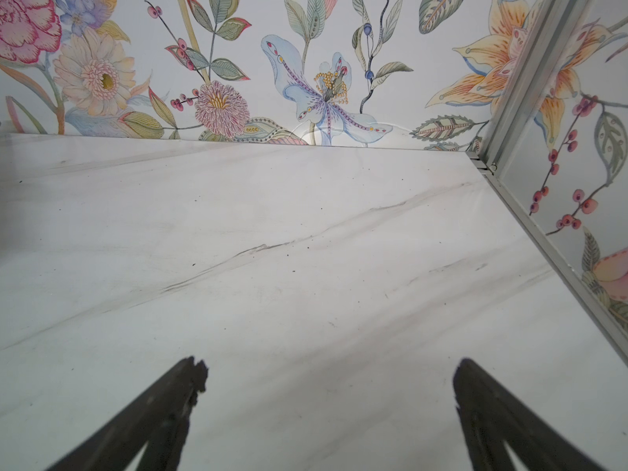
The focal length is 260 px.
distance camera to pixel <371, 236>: 28 centimeters.
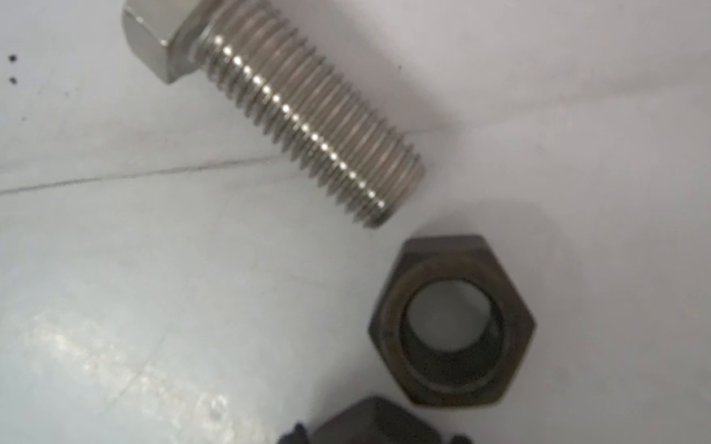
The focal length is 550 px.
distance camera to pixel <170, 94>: 10 centimeters.
